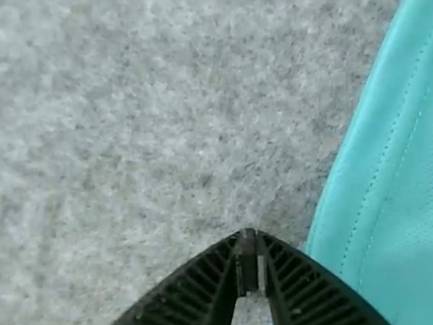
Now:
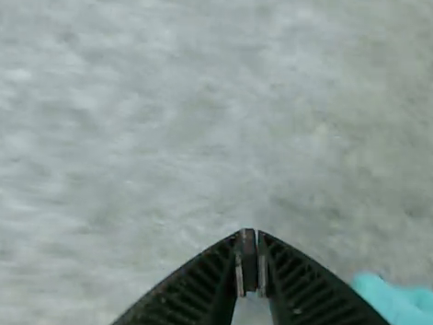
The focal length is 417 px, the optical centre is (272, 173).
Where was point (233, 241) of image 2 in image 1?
on the gripper
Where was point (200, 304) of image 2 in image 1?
on the gripper
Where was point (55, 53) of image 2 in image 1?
out of view
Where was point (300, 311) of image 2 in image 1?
on the gripper
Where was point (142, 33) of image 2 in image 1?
out of view
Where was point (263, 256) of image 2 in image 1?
on the gripper
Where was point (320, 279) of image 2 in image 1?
on the gripper
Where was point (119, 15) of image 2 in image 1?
out of view
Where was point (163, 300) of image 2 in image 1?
on the gripper
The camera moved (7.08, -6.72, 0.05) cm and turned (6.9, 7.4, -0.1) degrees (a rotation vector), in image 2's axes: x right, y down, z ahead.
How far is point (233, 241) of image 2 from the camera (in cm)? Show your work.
Same point in image 1: it moves with the camera, so can't triangulate
Depth ≈ 12.2 cm
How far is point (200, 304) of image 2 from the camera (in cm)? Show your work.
Same point in image 1: it moves with the camera, so can't triangulate
Depth ≈ 9.6 cm
